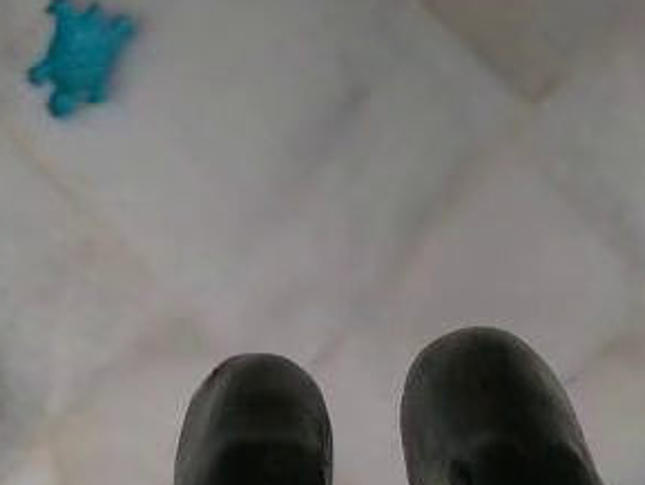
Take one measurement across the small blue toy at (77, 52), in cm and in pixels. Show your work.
Physical size ≈ 8.9 cm
Opposite edges: (54, 113), (97, 5)
Size in pixels = √((97 - 54)² + (113 - 5)²) = 116 px
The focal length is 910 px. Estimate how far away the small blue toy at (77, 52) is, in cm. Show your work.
Distance from the camera = focal length × physical size / size in pixels = 910 × 8.9 / 116 = 69.8 cm
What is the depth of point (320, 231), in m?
0.679
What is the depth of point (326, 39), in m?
0.686
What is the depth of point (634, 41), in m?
0.659
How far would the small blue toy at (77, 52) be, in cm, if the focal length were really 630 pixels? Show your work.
Distance from the camera = focal length × physical size / size in pixels = 630 × 8.9 / 116 = 48.3 cm
